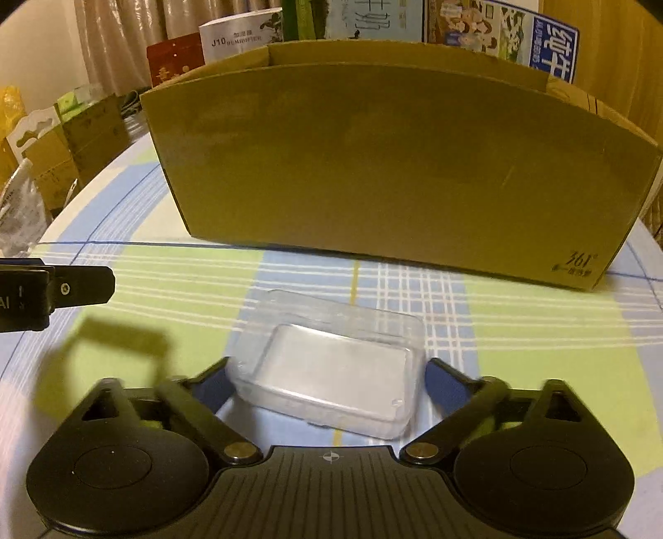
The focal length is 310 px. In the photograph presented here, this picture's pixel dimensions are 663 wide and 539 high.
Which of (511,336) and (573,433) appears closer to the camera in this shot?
(573,433)

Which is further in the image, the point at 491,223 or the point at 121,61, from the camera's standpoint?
the point at 121,61

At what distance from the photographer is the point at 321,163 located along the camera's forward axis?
0.161 metres

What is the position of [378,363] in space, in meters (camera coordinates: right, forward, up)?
(0.022, 0.137, -0.034)

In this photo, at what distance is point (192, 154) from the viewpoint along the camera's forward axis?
0.173m

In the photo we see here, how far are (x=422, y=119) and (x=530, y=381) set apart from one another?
0.150 m

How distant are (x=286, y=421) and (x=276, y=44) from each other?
361mm

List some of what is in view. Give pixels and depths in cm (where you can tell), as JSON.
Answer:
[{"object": "clear box", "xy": [332, 365]}, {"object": "tabletop", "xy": [539, 332], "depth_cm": 16.1}]

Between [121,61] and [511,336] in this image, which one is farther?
[121,61]

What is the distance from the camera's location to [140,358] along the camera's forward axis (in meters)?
0.165

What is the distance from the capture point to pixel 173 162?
7.10 inches

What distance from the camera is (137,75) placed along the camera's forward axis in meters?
1.060

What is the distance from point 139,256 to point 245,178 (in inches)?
5.00

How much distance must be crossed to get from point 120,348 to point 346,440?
6.07 inches

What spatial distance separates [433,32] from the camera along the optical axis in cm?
33.1

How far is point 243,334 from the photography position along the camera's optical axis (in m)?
0.171

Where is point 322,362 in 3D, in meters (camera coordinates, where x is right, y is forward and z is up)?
(-0.003, 0.141, -0.035)

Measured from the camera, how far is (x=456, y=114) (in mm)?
121
